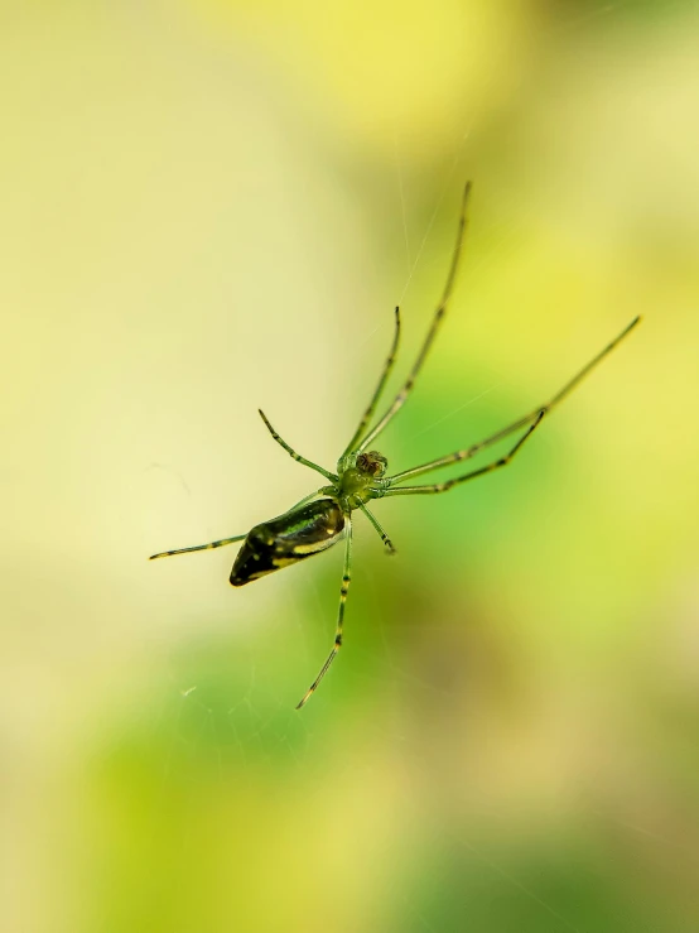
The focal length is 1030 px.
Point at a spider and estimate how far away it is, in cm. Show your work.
Pixel: (370, 474)
Edge pixels: (234, 583), (639, 318)
Span in the image = √((639 − 234)² + (583 − 318)²) = 484 px
Physical span ≈ 2.8 cm
Distance from the camera = focal length × physical span / span in the image = 1030 × 2.8 / 484 = 6.0 cm
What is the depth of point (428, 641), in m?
0.088
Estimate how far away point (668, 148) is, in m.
0.086
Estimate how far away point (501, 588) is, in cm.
8.7
